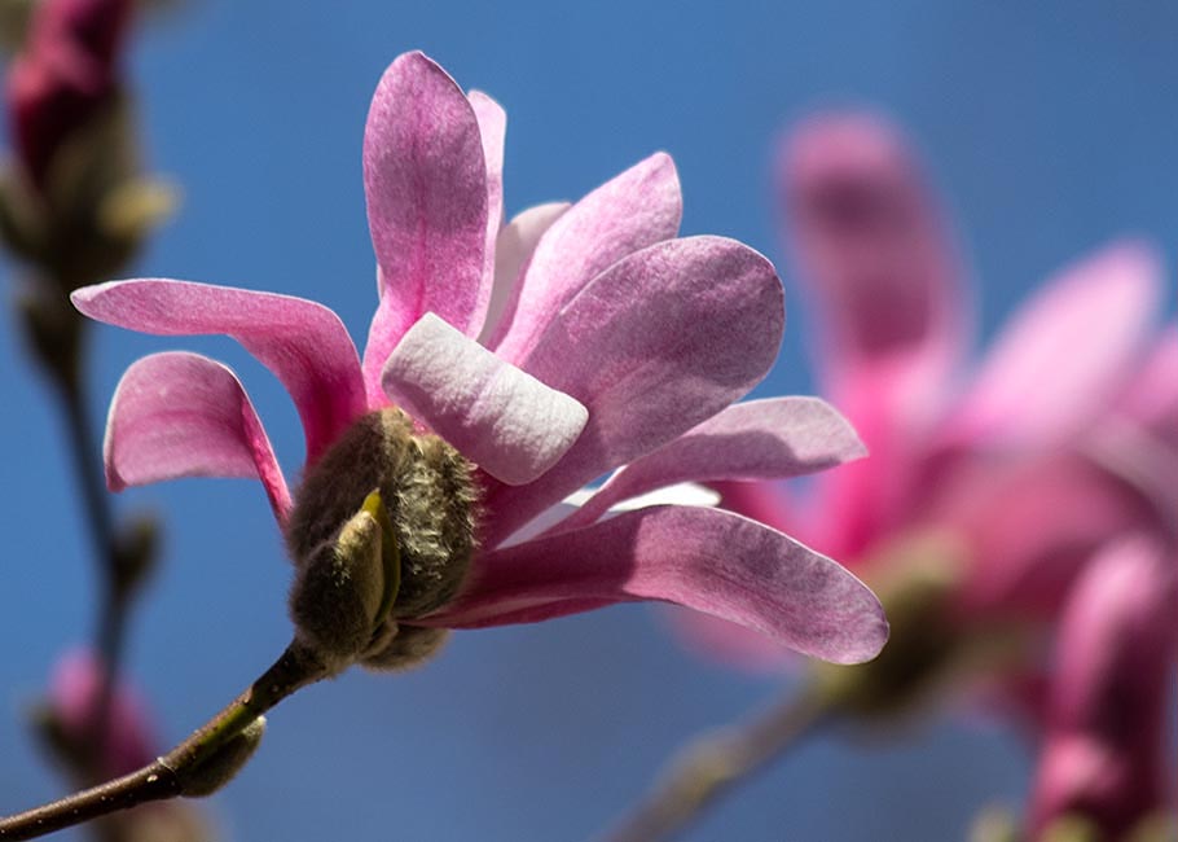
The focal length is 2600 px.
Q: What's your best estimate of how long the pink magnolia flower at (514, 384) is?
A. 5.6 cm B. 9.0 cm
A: B
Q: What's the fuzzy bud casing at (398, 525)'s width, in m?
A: 0.019 m
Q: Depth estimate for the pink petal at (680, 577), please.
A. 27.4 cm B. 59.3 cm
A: A
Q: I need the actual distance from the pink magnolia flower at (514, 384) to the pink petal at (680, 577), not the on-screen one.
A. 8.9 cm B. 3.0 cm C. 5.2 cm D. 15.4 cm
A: B
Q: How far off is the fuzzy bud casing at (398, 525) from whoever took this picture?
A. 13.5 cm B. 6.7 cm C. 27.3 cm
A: C
